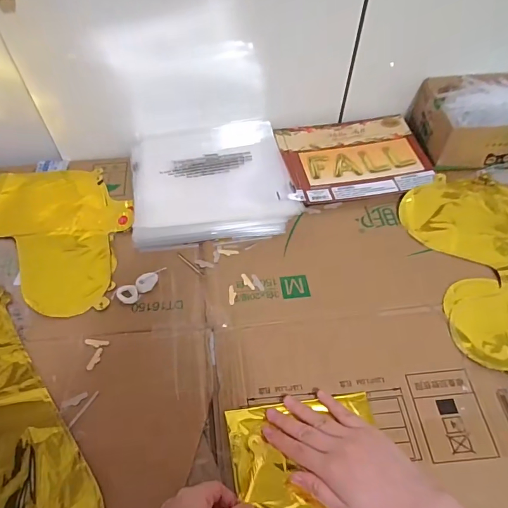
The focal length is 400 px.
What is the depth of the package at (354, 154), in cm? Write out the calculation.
Edges: (287, 172), (426, 155)
Real size ≈ 21.2 cm
Apparent size = √((426 − 287)² + (172 − 155)²) = 140 px
Distance from the camera = focal length × real size / apparent size = 400 × 21.2 / 140 = 60.6 cm
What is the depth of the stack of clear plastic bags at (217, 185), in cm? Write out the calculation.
Edges: (133, 203), (302, 203)
Real size ≈ 24.7 cm
Apparent size = 302 − 133 = 169 px
Distance from the camera = focal length × real size / apparent size = 400 × 24.7 / 169 = 58.5 cm
